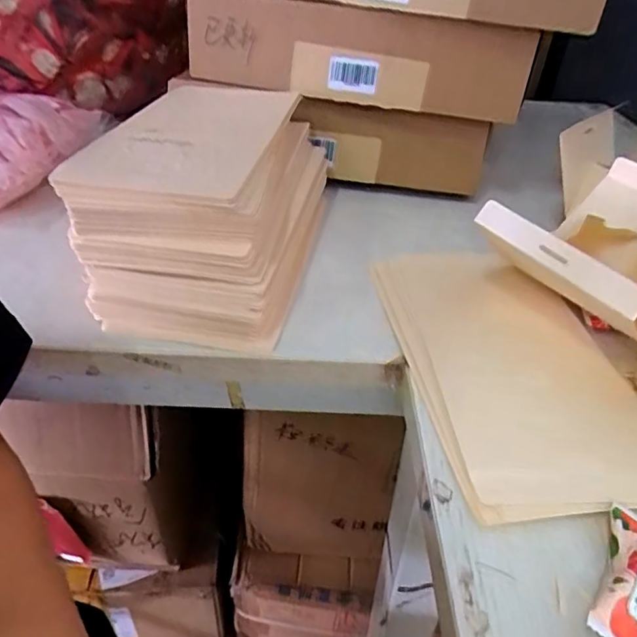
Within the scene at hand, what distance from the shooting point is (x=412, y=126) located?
0.52 m

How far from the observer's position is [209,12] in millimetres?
528

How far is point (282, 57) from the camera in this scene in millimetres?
522

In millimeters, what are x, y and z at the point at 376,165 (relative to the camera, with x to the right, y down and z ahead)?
(65, -173, 576)

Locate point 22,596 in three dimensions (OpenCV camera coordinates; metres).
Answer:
(-0.144, 0.135, 0.247)

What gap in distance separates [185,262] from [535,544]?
10.35 inches

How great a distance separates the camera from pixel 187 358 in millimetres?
353

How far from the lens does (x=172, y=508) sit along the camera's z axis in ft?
2.56

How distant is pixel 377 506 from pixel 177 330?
390 millimetres

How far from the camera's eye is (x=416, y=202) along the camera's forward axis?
0.56 metres

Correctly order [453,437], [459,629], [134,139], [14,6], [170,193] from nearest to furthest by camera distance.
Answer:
[459,629] → [453,437] → [170,193] → [134,139] → [14,6]

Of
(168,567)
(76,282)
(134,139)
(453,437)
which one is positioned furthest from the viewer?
(168,567)

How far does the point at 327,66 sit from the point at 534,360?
0.35 meters

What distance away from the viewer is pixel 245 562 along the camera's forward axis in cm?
68.9

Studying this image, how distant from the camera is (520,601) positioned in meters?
0.23

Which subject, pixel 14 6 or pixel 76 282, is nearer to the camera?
pixel 76 282

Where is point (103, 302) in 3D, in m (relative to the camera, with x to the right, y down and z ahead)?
(-0.151, -0.011, 0.359)

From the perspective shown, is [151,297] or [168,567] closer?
[151,297]

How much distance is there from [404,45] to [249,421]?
1.328 ft

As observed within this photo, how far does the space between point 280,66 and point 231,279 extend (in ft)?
0.97

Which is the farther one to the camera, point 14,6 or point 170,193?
point 14,6

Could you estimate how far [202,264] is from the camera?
13.48 inches

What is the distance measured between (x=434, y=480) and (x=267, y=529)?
45.8cm
